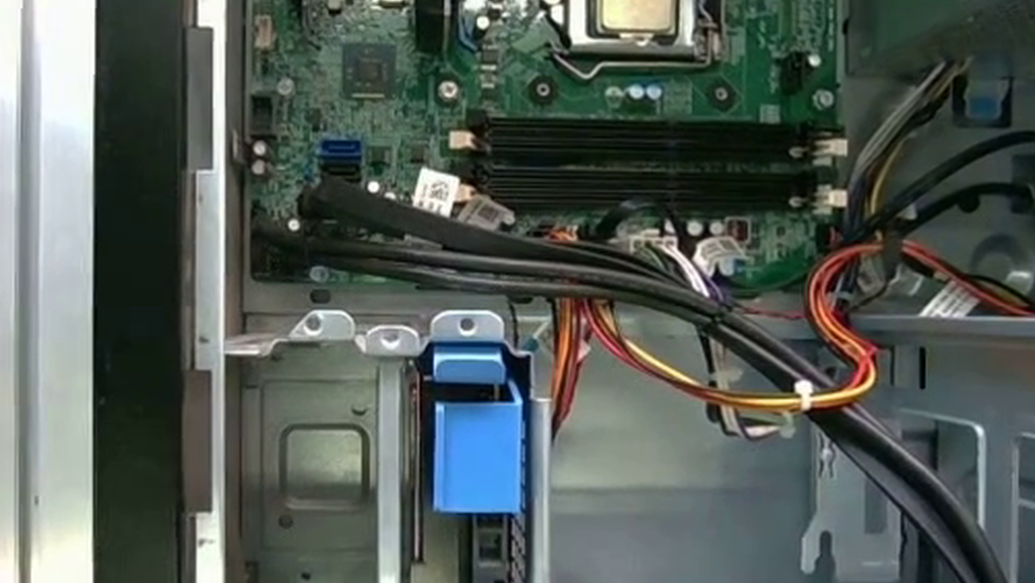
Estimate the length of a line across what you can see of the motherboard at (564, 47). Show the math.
True size ≈ 24.1 cm
Opposite edges: (253, 47), (835, 47)
Size in pixels = 835 - 253 = 582 px
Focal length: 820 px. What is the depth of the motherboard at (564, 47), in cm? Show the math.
Depth = focal length × true size / size in pixels = 820 × 24.1 / 582 = 34.0 cm
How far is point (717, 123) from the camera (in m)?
0.33
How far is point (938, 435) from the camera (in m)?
0.34
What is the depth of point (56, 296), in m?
0.34
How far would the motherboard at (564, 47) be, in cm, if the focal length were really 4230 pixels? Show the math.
Depth = focal length × true size / size in pixels = 4230 × 24.1 / 582 = 175.2 cm
